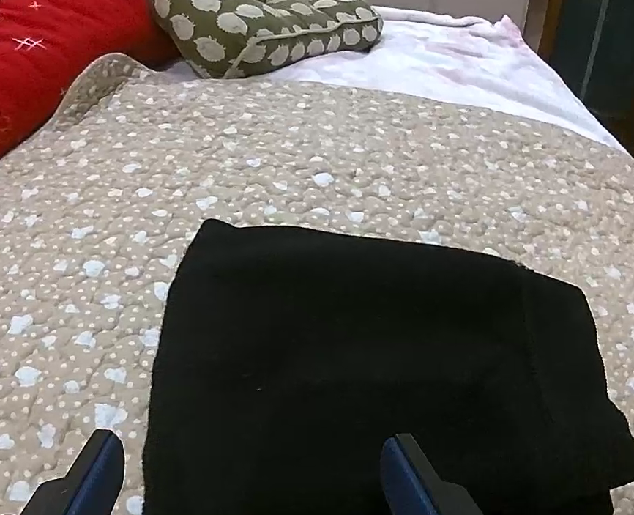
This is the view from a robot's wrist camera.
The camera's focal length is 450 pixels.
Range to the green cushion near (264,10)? 56.9 centimeters
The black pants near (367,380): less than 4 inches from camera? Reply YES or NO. NO
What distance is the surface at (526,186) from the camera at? 41.2 centimeters
